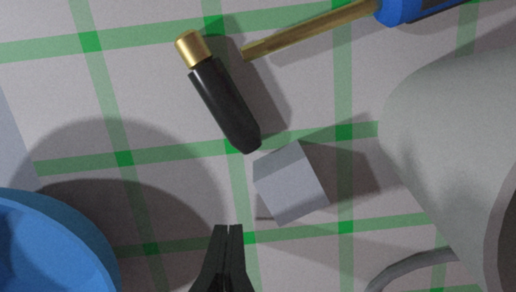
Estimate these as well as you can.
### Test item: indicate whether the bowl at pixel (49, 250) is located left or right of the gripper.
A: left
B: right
A

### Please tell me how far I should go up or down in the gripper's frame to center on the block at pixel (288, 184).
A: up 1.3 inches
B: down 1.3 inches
A

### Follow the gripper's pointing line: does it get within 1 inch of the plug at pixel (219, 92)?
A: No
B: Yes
A

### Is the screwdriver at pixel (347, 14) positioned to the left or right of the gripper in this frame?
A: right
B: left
A

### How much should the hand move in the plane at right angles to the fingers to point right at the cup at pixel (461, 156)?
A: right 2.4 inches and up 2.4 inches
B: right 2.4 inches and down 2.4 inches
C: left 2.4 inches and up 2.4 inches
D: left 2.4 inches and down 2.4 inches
A

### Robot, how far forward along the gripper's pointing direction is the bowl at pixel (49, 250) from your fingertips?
0.5 inches

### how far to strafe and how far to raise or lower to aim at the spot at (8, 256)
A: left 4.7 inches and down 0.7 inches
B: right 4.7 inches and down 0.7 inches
A

